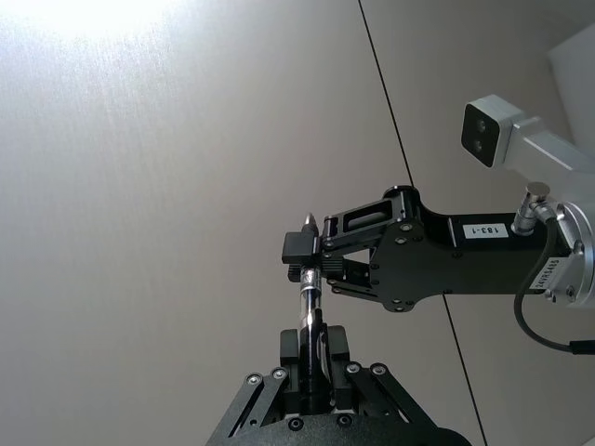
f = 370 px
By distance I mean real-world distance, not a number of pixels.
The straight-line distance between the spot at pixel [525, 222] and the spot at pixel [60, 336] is 43.7 cm.
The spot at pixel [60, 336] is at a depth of 38.4 cm.
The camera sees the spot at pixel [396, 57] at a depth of 61.7 cm.
